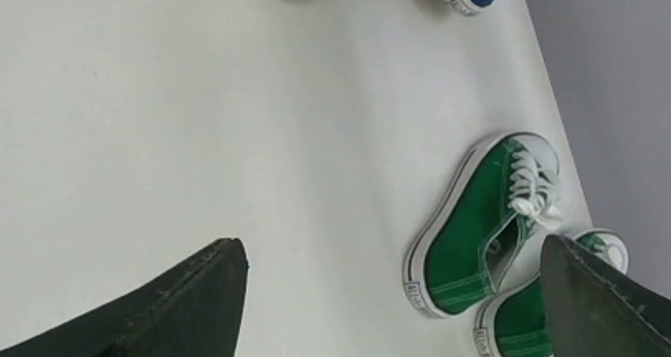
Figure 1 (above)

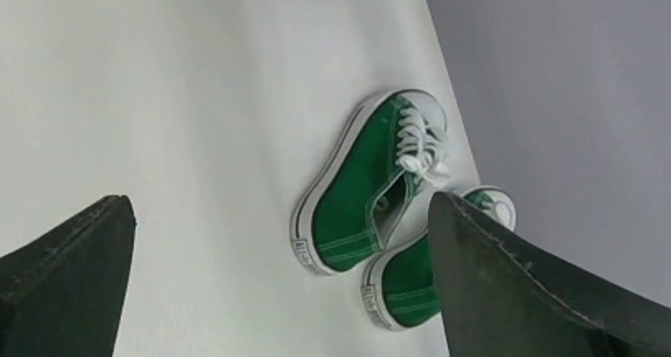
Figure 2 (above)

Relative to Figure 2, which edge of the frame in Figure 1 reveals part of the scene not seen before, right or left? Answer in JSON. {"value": "left"}
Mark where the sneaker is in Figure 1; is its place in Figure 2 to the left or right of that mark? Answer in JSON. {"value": "left"}
